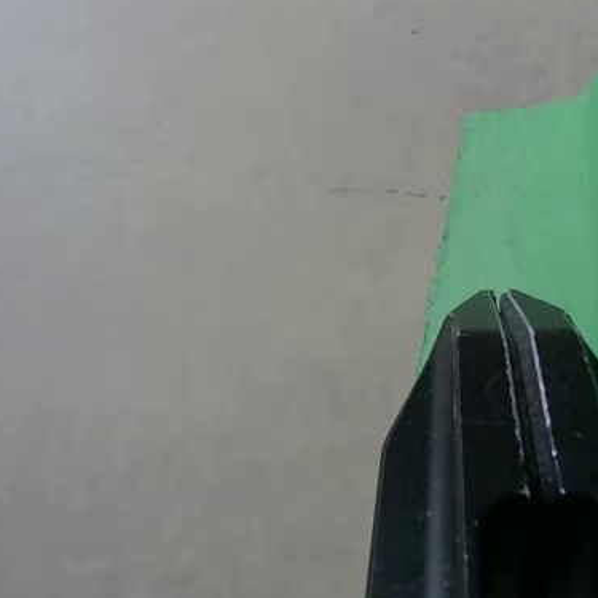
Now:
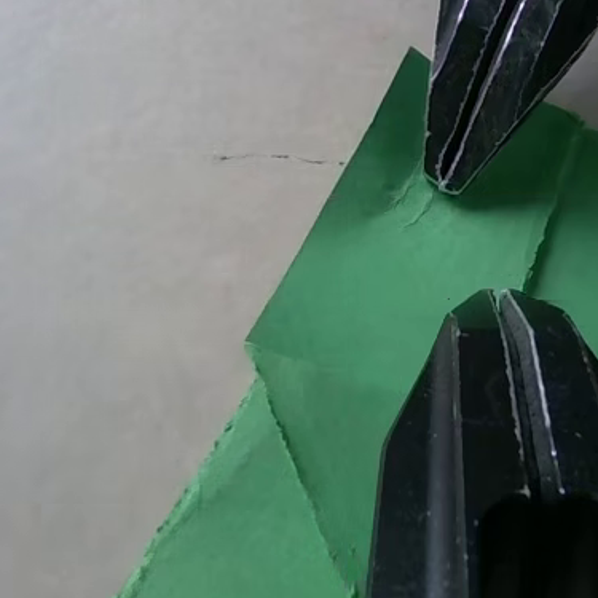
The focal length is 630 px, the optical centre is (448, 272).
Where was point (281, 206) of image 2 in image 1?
[396, 231]
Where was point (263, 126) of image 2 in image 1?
[375, 166]
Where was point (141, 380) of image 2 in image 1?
[294, 369]
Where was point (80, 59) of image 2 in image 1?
[219, 109]
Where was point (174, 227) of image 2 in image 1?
[309, 247]
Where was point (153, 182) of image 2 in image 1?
[289, 210]
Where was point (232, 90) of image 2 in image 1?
[346, 135]
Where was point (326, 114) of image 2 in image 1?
[426, 156]
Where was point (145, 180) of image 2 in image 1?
[282, 209]
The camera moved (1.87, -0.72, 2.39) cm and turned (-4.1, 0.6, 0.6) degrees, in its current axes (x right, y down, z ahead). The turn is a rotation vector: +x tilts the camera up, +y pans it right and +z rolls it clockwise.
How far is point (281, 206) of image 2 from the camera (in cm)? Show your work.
Same point in image 1: (396, 231)
Lens distortion: small
Corrected for the turn = (396, 231) rotated by (4.1, -0.6, -0.6) degrees = (388, 186)
Parallax in x = 388 - 281 = 107 px
Pixels from centre = 388 - 448 = -60 px
Depth = (focal length * move right - pixels from centre * move ahead) / parallax = (630 * 1.87 - (-60) * 2.39) / 107 = (1178.1 - (-143.4)) / 107 = 1321.5 / 107 = 12.4 cm
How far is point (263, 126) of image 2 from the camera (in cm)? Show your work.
Same point in image 1: (375, 166)
Lens distortion: small
Corrected for the turn = (375, 166) rotated by (4.1, -0.6, -0.6) degrees = (366, 120)
Parallax in x = 366 - 263 = 103 px
Pixels from centre = 366 - 448 = -82 px
Depth = (focal length * move right - pixels from centre * move ahead) / parallax = (630 * 1.87 - (-82) * 2.39) / 103 = (1178.1 - (-195.98)) / 103 = 1374.08 / 103 = 13.3 cm
